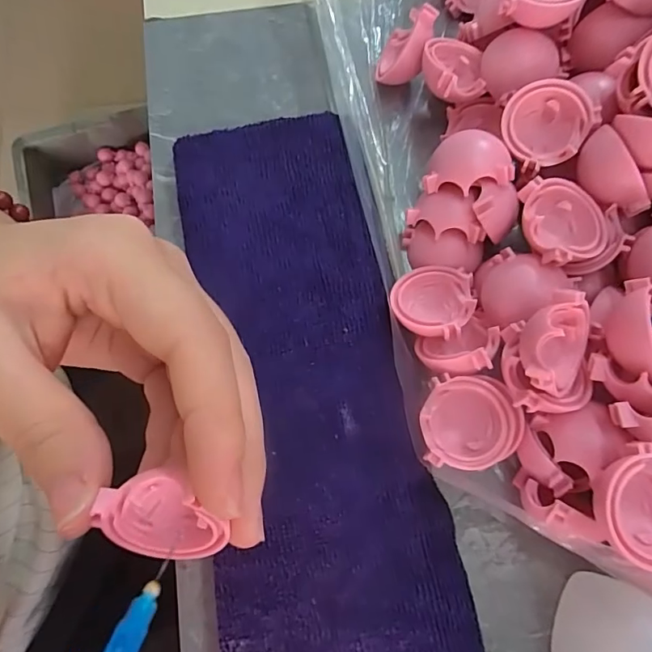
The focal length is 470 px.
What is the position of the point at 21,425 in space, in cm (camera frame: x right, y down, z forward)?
(-7.6, 2.5, 11.7)

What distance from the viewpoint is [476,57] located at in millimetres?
186

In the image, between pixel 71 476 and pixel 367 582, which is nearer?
pixel 71 476

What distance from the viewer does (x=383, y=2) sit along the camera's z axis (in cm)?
21.6

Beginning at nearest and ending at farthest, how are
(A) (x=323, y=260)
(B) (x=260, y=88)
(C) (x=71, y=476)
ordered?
(C) (x=71, y=476)
(A) (x=323, y=260)
(B) (x=260, y=88)

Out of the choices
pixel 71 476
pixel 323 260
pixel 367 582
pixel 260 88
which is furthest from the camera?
pixel 260 88

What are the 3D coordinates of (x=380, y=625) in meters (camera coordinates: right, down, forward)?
(0.018, 0.099, 0.156)

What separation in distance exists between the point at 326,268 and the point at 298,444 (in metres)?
0.07

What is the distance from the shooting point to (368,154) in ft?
0.64

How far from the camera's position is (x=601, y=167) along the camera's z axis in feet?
0.53

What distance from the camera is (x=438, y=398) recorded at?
0.531 ft

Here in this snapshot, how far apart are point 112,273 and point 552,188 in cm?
14.2

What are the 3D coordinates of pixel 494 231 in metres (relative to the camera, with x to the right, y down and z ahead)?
(0.061, -0.034, 0.171)

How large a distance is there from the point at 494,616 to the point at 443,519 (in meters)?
0.04

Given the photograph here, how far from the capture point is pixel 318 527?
0.16m

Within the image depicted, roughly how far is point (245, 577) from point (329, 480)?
1.65 inches

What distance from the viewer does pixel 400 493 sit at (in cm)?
16.2

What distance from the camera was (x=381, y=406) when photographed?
6.66 inches

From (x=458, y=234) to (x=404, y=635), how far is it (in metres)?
0.14

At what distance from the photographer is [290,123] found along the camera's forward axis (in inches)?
7.64

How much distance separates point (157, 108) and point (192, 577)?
0.19m

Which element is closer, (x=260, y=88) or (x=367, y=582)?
(x=367, y=582)

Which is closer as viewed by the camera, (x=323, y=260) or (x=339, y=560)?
(x=339, y=560)
